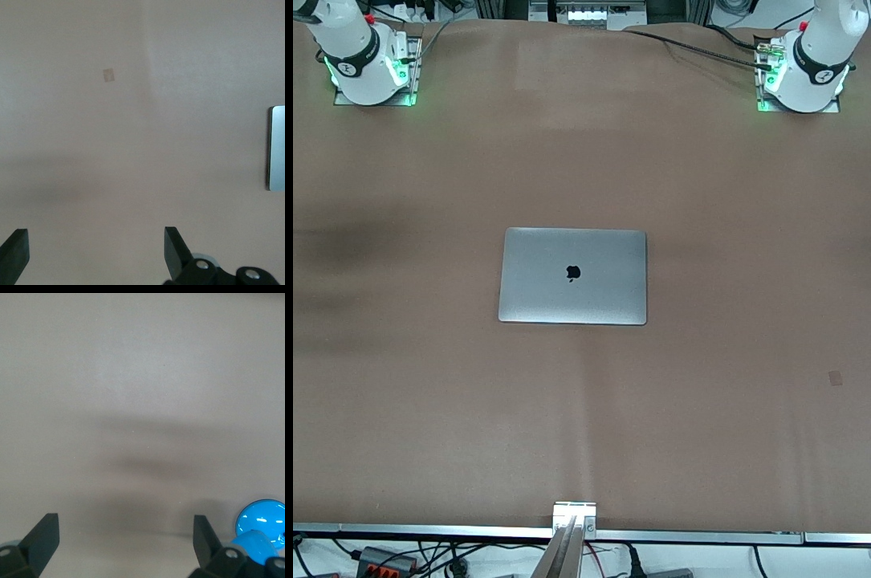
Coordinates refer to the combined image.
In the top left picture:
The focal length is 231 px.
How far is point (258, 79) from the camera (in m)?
0.536
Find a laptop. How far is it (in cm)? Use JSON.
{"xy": [284, 149], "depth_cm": 55.2}
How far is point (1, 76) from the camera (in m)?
0.554
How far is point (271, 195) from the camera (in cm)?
57.6
